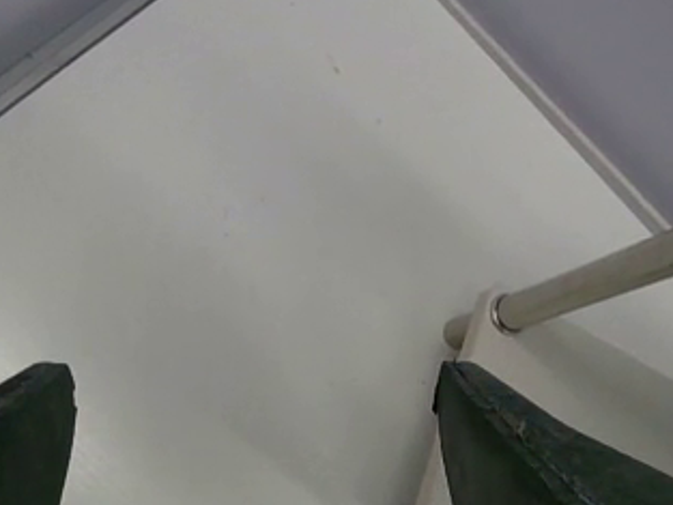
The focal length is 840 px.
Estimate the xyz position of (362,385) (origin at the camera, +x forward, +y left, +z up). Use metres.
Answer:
(0.608, -0.018, -0.097)

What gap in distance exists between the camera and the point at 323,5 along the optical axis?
696mm

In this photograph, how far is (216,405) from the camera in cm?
55.8

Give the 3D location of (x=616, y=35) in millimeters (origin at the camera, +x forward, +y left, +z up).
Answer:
(694, -224, 174)

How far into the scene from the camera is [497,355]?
23.07 inches

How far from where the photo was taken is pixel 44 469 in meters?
0.13

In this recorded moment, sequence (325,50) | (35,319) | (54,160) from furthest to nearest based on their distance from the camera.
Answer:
(325,50) > (54,160) > (35,319)

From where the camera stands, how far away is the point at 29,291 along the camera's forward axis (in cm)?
52.8

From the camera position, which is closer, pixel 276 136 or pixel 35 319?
pixel 35 319

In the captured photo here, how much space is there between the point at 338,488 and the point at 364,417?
54mm

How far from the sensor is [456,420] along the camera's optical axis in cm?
13.3

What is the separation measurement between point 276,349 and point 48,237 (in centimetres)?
17.2

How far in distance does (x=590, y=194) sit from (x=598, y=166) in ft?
0.10

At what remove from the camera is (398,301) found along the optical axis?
0.64 m

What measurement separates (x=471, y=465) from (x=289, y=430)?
464 mm

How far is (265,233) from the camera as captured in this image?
2.008ft

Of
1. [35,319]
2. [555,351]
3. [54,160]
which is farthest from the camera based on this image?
[555,351]

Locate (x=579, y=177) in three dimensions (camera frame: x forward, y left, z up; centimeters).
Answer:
(75.9, -21.4, 6.6)

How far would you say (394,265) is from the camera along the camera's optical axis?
65.0 cm

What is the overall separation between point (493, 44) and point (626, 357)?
0.30m

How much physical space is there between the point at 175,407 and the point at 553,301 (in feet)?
0.84

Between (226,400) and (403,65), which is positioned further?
(403,65)
